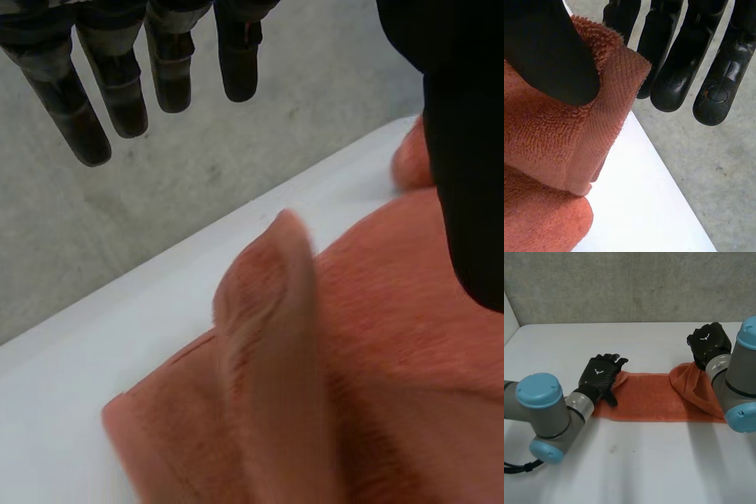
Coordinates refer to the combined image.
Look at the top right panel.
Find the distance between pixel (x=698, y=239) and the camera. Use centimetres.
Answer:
Roughly 57 cm
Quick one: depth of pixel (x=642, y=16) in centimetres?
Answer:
Roughly 59 cm
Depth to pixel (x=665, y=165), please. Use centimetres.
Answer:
Roughly 64 cm
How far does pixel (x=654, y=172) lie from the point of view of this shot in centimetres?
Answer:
Roughly 56 cm
